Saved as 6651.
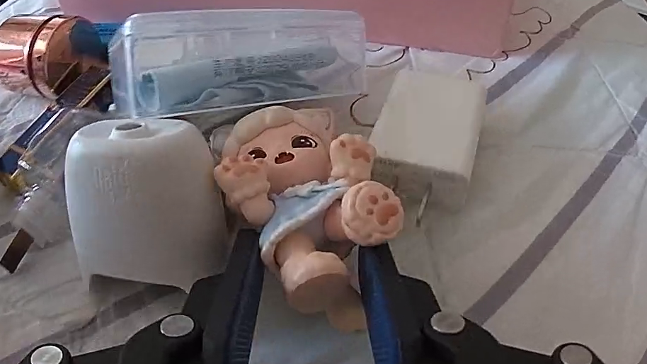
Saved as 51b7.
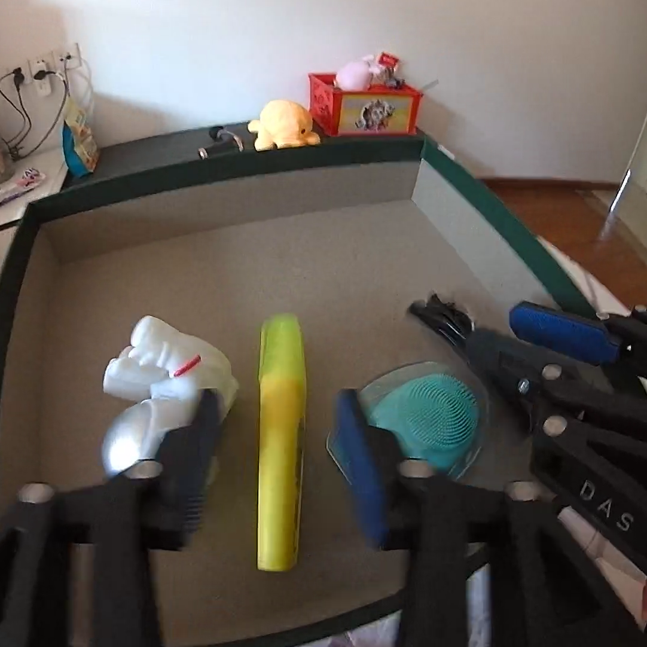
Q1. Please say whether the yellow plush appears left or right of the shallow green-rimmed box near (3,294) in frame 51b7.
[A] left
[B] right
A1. B

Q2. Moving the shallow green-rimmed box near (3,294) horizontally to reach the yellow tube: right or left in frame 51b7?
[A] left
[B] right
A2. B

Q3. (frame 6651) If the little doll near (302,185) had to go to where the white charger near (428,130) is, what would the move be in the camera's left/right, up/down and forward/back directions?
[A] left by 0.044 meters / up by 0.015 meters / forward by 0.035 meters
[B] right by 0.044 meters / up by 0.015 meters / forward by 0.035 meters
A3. B

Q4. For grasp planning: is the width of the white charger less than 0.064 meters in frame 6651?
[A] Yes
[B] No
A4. A

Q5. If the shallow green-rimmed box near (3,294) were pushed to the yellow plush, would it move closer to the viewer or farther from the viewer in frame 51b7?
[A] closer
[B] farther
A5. B

